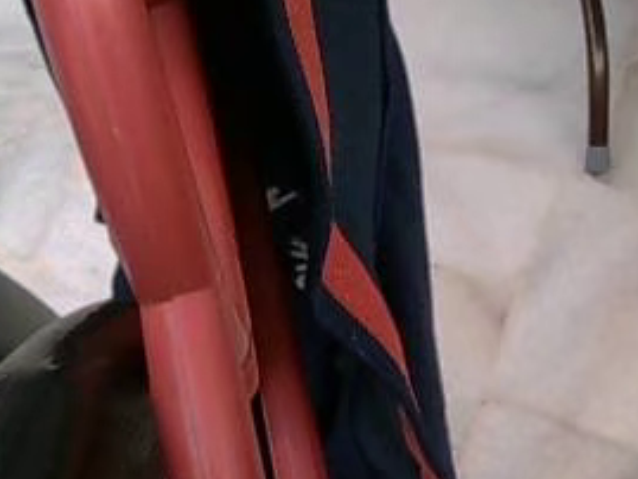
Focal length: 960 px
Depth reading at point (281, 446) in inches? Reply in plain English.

It's roughly 5.0 inches from the lens.

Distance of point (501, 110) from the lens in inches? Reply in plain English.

The camera is 35.9 inches from point (501, 110).

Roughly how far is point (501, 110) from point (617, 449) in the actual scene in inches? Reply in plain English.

That's roughly 13.3 inches.

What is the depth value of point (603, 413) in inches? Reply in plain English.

Approximately 30.5 inches.

